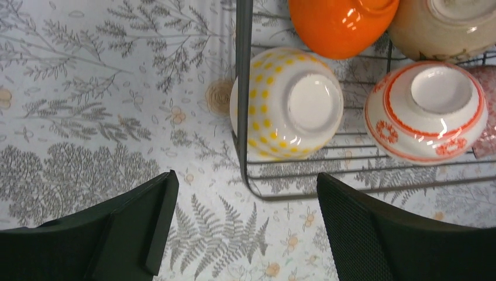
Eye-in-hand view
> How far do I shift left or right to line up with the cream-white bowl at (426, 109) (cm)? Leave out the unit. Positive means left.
-15.9
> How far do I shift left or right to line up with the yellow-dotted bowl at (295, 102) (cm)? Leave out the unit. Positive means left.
-4.1
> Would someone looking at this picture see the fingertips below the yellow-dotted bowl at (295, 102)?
yes
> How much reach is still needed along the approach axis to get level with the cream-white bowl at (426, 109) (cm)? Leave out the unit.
8.3
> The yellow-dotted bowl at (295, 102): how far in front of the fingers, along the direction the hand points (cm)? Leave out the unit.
8.1
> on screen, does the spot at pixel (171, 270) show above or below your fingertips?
below
